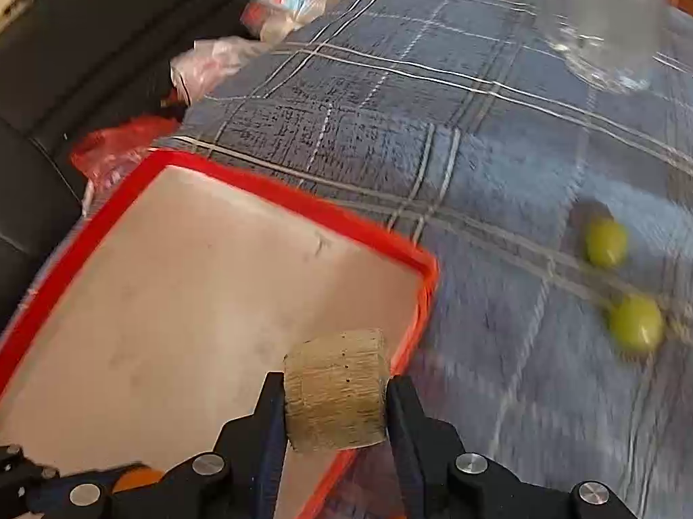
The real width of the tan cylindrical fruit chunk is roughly 1.0 inches.
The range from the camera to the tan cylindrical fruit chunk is 4.1 inches.
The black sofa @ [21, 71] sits 24.0 inches from the camera.
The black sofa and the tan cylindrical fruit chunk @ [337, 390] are 37.6 inches apart.
